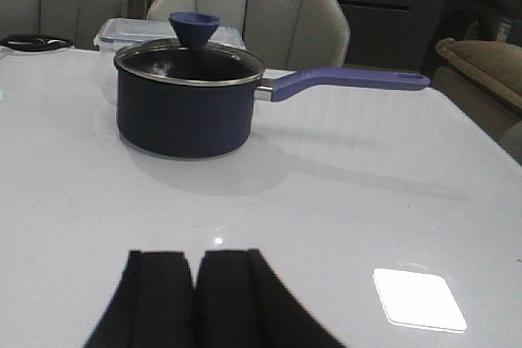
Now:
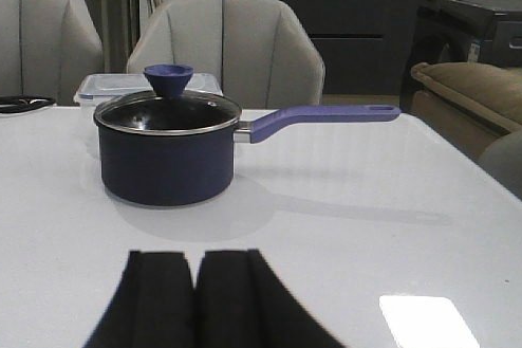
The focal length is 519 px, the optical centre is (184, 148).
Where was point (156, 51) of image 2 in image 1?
[180, 0]
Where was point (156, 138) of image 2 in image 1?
[177, 87]
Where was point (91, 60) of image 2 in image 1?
[111, 4]
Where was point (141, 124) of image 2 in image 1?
[162, 71]
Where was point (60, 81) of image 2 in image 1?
[78, 23]
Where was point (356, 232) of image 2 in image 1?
[369, 199]
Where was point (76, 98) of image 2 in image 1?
[96, 41]
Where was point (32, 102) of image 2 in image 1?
[49, 42]
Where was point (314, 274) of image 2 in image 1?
[324, 237]
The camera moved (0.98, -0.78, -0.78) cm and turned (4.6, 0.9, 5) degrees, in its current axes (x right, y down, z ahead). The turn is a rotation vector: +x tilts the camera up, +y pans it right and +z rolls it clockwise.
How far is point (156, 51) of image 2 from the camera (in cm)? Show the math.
Match in image 1: (180, 0)
Lens distortion: small
Corrected for the turn = (180, 0) rotated by (-4.6, -0.9, -5) degrees = (161, 45)
Shift in y = 45 - 51 = -6 px, too small to triangulate
Estimated depth ≈ 125.8 cm
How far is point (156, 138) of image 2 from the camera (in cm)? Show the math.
Match in image 1: (177, 87)
Lens distortion: small
Corrected for the turn = (177, 87) rotated by (-4.6, -0.9, -5) degrees = (165, 130)
Shift in x = 165 - 156 = 9 px, too small to triangulate
Estimated depth ≈ 56.5 cm
